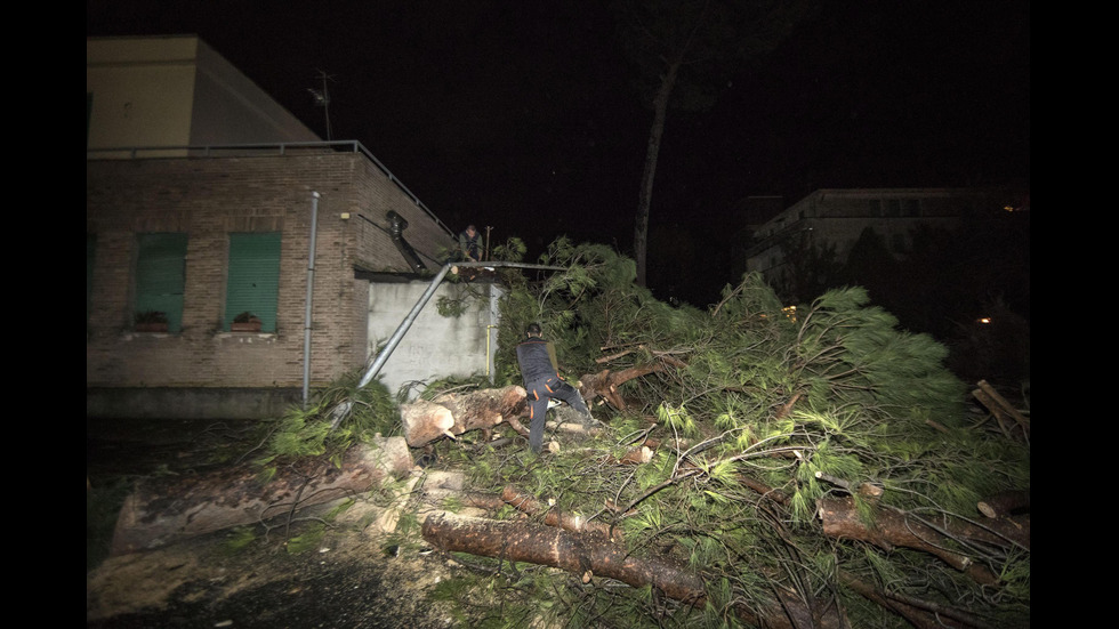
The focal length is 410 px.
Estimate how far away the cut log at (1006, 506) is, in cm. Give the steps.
Edge pixels: (976, 508), (1029, 500)
Physical span ≈ 33.6 cm
Span in pixels = √((1029 - 976)² + (508 - 500)²) = 54 px
Depth = focal length · physical span / span in pixels = 410 · 33.6 / 54 = 255.1 cm
